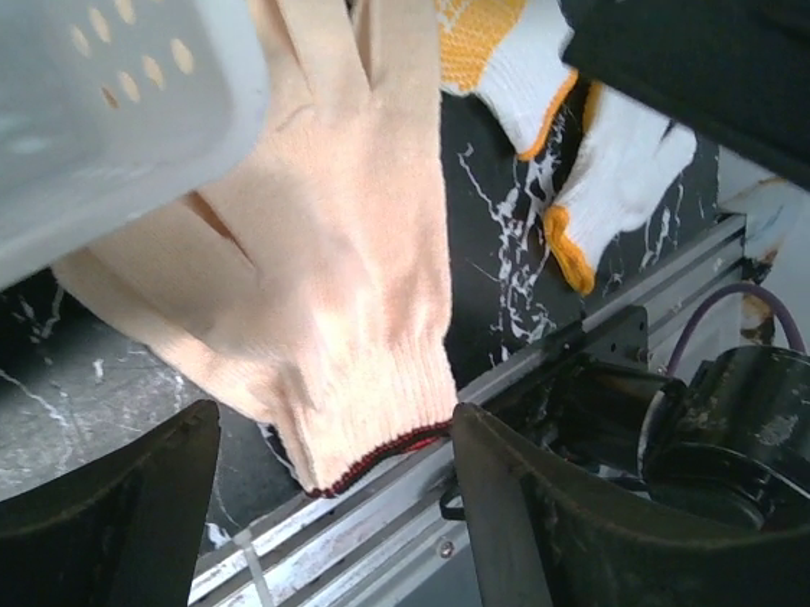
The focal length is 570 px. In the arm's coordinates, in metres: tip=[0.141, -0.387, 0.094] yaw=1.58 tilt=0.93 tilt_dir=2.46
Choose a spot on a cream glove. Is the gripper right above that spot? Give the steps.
Cream glove: pixel (288, 284)
Where the gripper would land: (208, 364)
Offset right in the picture ≈ 0.023 m
Offset up in the picture ≈ 0.029 m
Picture right, in the arm's axes = (cos(yaw), sin(yaw)) = (cos(1.58), sin(1.58)) = (-0.009, 1.000)
Picture up, in the arm's axes = (-sin(yaw), cos(yaw)) = (-1.000, -0.009)
Move = offset right × picture right + offset up × picture up = 0.023 × (-0.009, 1.000) + 0.029 × (-1.000, -0.009) = (-0.029, 0.023) m
Goal = tip + move = (0.141, -0.387) + (-0.029, 0.023) = (0.112, -0.364) m
Distance to move = √((-0.029)² + 0.023²) = 0.037 m
Lined up (within 0.02 m)? 0.037 ≥ 0.02, so no
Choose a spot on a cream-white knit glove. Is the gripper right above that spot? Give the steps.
Cream-white knit glove: pixel (503, 39)
Where the gripper would land: (208, 364)
Offset right in the picture ≈ 0.157 m
Offset up in the picture ≈ 0.137 m
Picture right, in the arm's axes = (cos(yaw), sin(yaw)) = (cos(1.58), sin(1.58)) = (-0.009, 1.000)
Picture up, in the arm's axes = (-sin(yaw), cos(yaw)) = (-1.000, -0.009)
Move = offset right × picture right + offset up × picture up = 0.157 × (-0.009, 1.000) + 0.137 × (-1.000, -0.009) = (-0.138, 0.156) m
Goal = tip + move = (0.141, -0.387) + (-0.138, 0.156) = (0.003, -0.231) m
Distance to move = √((-0.138)² + 0.156²) = 0.208 m
Lined up (within 0.02 m)? 0.208 ≥ 0.02, so no
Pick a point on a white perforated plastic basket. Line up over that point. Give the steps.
White perforated plastic basket: pixel (52, 116)
Where the gripper would land: (208, 364)
Offset right in the picture ≈ -0.042 m
Offset up in the picture ≈ 0.081 m
Picture right, in the arm's axes = (cos(yaw), sin(yaw)) = (cos(1.58), sin(1.58)) = (-0.009, 1.000)
Picture up, in the arm's axes = (-sin(yaw), cos(yaw)) = (-1.000, -0.009)
Move = offset right × picture right + offset up × picture up = -0.042 × (-0.009, 1.000) + 0.081 × (-1.000, -0.009) = (-0.081, -0.043) m
Goal = tip + move = (0.141, -0.387) + (-0.081, -0.043) = (0.060, -0.430) m
Distance to move = √((-0.081)² + (-0.043)²) = 0.092 m
Lined up before moving (within 0.02 m)? 0.092 ≥ 0.02, so no
